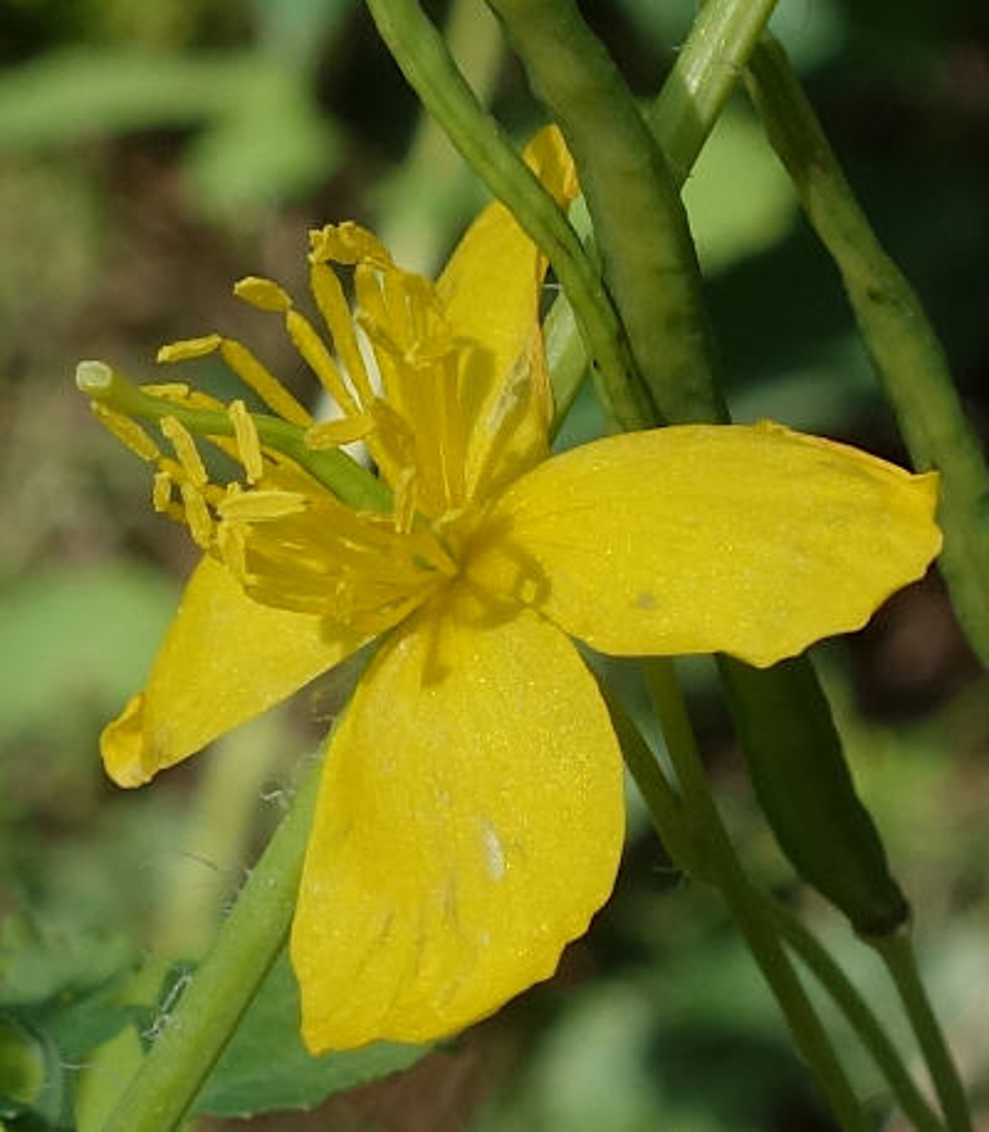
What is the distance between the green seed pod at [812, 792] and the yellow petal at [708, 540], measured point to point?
0.3 in
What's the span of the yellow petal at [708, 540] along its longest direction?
0.4 in
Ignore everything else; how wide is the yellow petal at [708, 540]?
0.2 in
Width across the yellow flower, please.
0.9 in
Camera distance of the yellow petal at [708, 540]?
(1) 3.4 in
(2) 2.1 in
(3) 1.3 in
1
